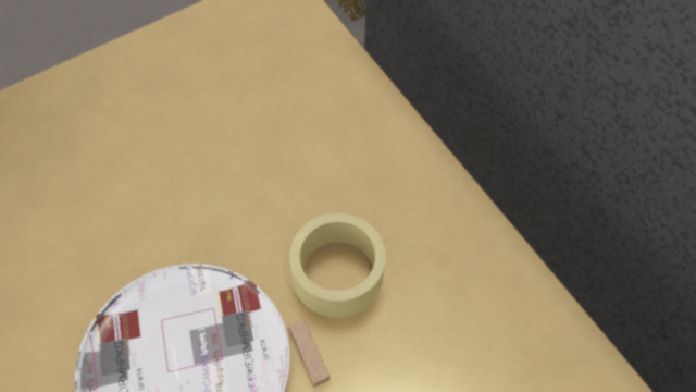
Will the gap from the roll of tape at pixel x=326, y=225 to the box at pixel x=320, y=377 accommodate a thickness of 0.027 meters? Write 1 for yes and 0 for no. 0
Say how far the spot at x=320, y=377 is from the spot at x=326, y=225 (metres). 0.152
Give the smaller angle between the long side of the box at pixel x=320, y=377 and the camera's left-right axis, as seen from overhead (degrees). 65
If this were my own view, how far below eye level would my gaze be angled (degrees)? 61
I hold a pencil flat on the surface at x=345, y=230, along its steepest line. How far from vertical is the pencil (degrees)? 0
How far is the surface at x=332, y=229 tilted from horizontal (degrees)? 90
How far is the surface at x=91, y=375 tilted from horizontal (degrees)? 19
